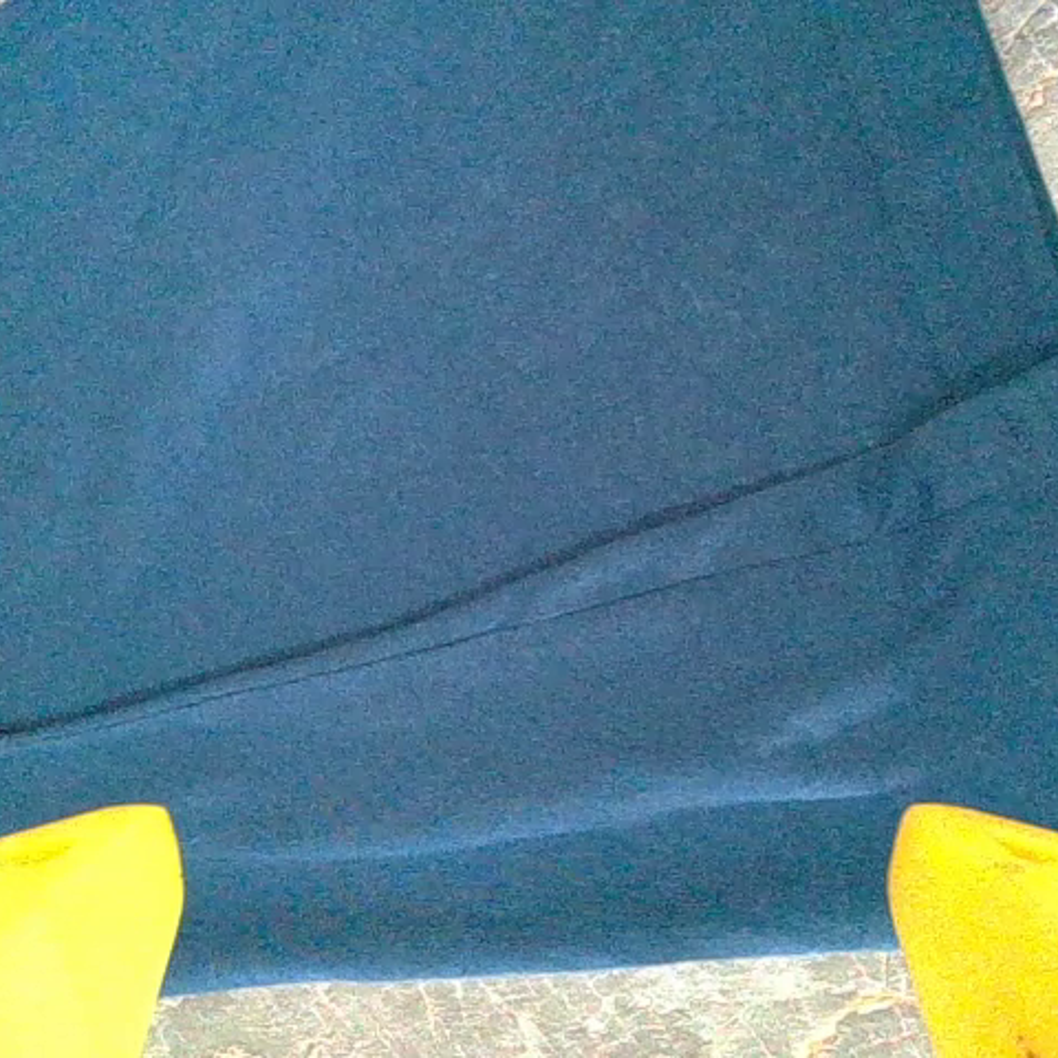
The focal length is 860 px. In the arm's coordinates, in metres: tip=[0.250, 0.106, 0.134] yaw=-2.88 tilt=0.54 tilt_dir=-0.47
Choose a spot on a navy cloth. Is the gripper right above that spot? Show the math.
Navy cloth: pixel (545, 461)
Spot straight below the gripper: (742, 625)
Offset right in the image ≈ -0.050 m
Offset up in the image ≈ 0.037 m
Image right, in the arm's axes = (cos(yaw), sin(yaw)) = (cos(-2.88), sin(-2.88)) = (-0.966, -0.259)
Image up, in the arm's axes = (-sin(yaw), cos(yaw)) = (0.259, -0.966)
Move = offset right · image right + offset up · image up = -0.050 · (-0.966, -0.259) + 0.037 · (0.259, -0.966) = (0.058, -0.023) m
New position = tip + move = (0.250, 0.106) + (0.058, -0.023) = (0.308, 0.083) m
Length of the move = √(0.058² + (-0.023)²) = 0.062 m
Lined up (within 0.02 m)? 0.062 ≥ 0.02, so no
